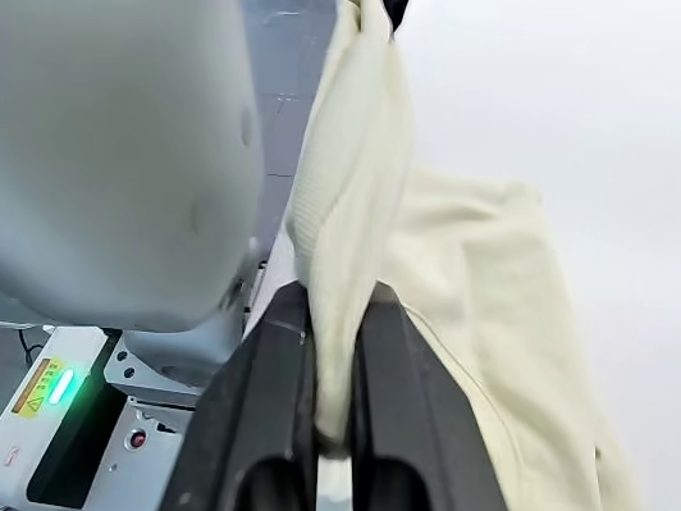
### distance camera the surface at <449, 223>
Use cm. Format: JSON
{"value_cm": 26.7}

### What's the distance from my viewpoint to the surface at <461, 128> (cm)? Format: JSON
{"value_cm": 34.0}

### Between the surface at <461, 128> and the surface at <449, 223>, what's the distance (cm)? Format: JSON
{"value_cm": 11.9}

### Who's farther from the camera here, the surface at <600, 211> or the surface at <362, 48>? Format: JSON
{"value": "surface at <600, 211>"}

